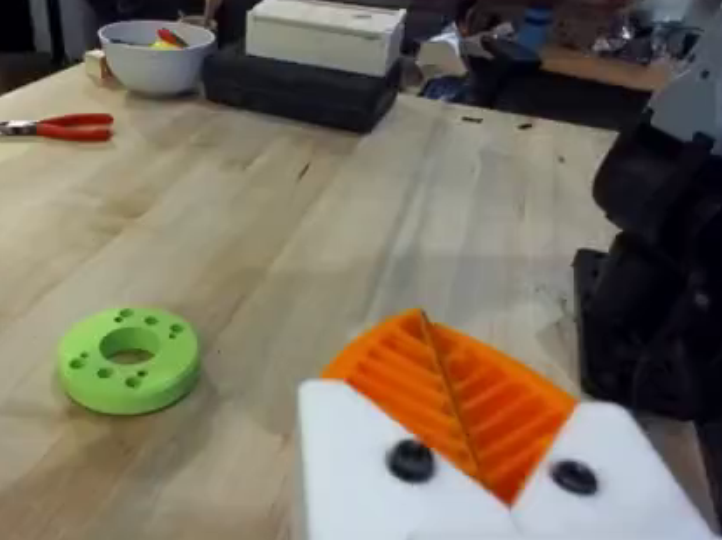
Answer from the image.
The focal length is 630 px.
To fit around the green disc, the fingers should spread 8.4cm.
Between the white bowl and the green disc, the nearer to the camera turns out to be the green disc.
